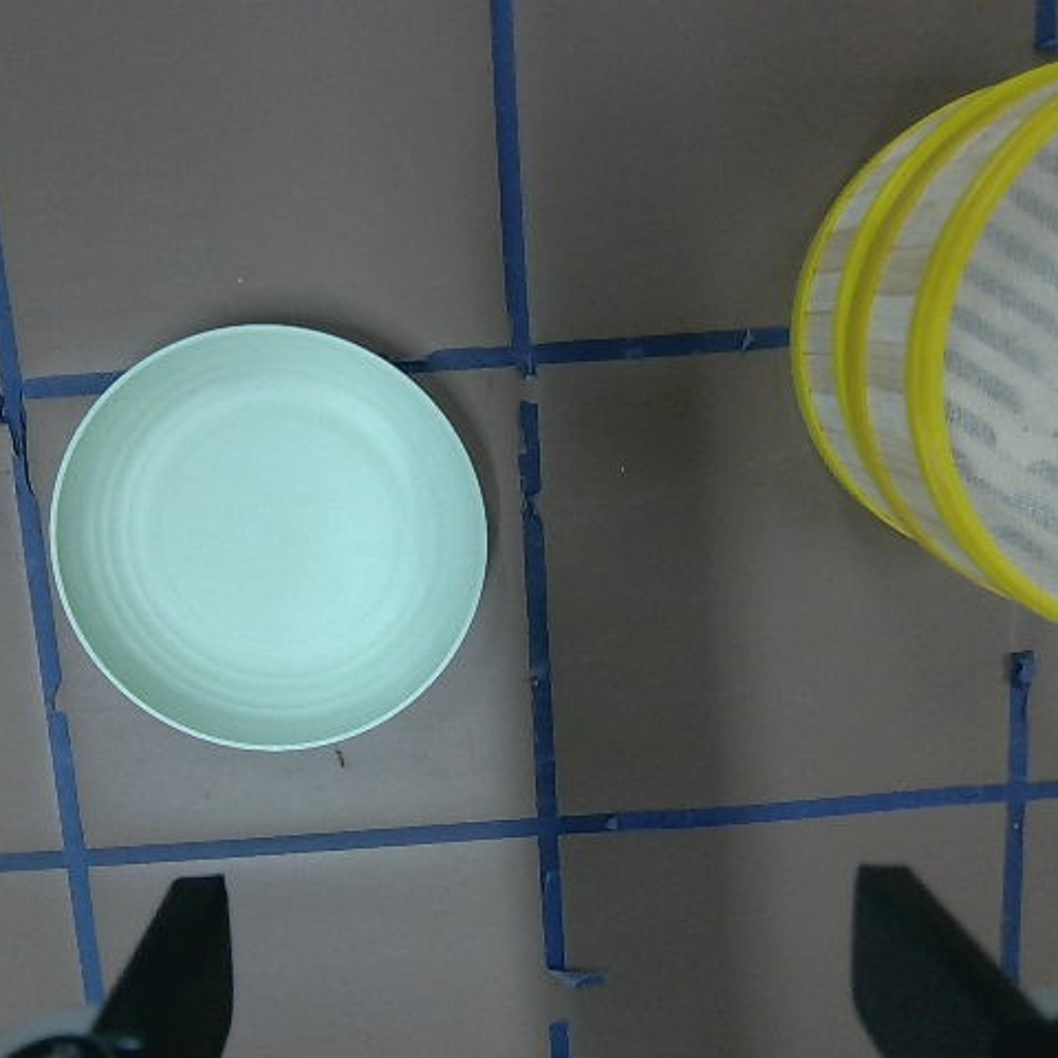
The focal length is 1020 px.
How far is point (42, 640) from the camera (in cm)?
50.1
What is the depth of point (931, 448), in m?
0.37
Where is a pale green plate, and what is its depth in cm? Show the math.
Position in the image: (270, 534)
Edge pixels: (51, 537), (486, 537)
Apparent size = 486 - 51 = 435 px
Actual size ≈ 20.0 cm
Depth = focal length × actual size / apparent size = 1020 × 20.0 / 435 = 46.9 cm
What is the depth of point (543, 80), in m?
0.46
